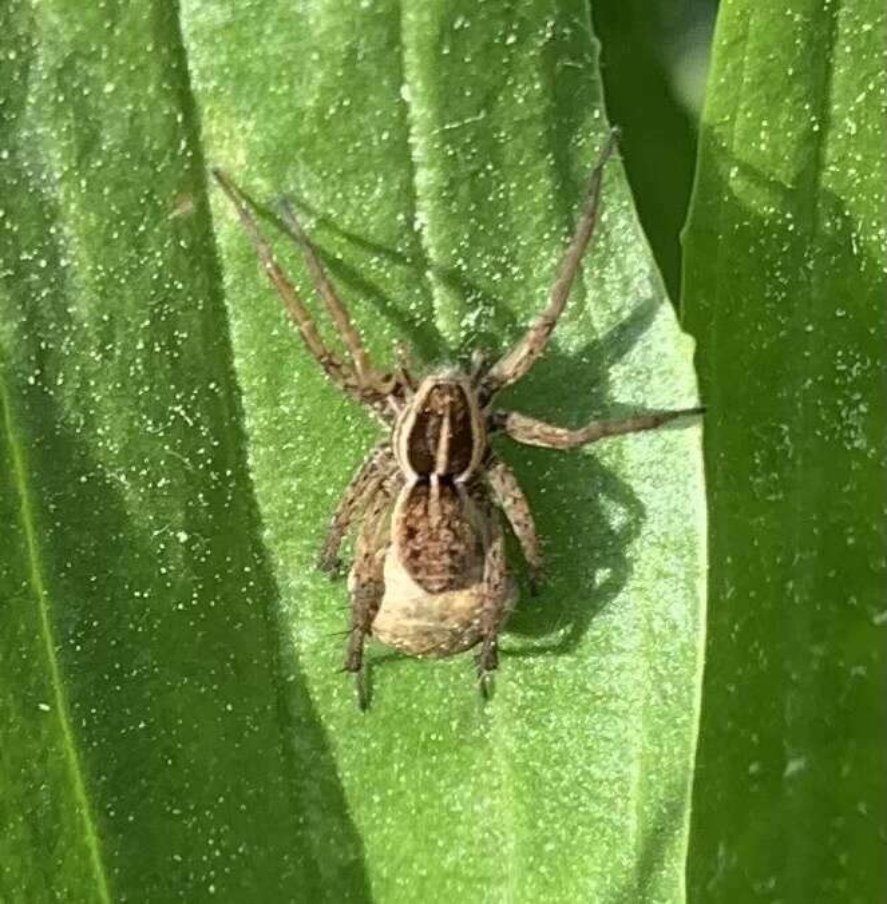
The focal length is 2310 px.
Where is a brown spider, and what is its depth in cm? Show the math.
Position in the image: (435, 471)
Opposite edges: (439, 655), (612, 134)
Apparent size = √((612 - 439)² + (655 - 134)²) = 549 px
Real size ≈ 1.5 cm
Depth = focal length · real size / apparent size = 2310 · 1.5 / 549 = 6.3 cm
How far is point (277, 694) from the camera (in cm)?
6.4
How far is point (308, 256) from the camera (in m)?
0.061
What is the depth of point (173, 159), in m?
0.059
